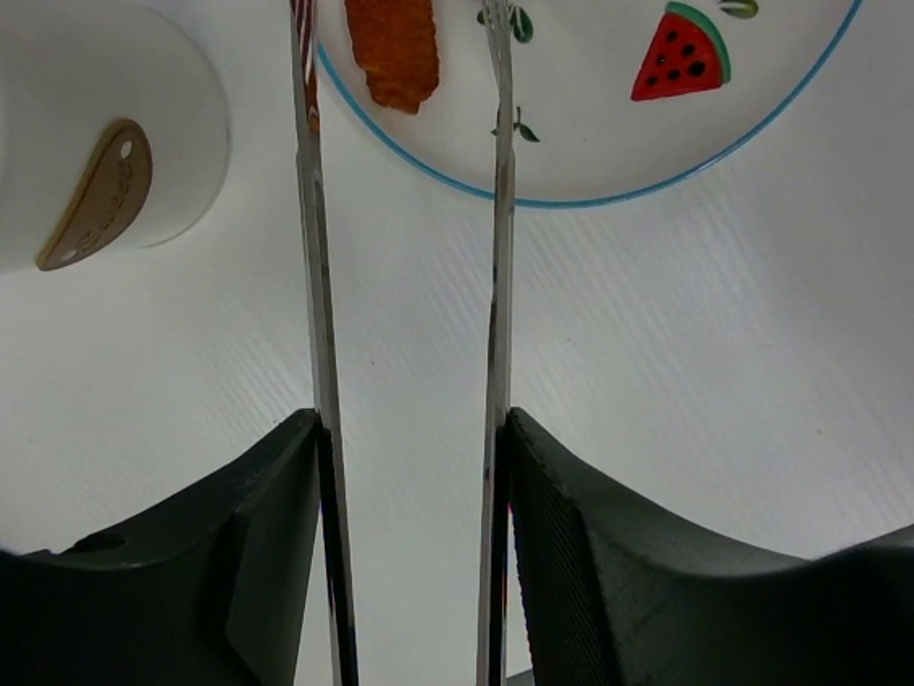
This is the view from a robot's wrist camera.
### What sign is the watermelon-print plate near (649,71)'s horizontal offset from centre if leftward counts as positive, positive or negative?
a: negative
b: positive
a

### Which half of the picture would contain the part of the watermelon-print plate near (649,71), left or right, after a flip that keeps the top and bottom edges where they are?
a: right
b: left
b

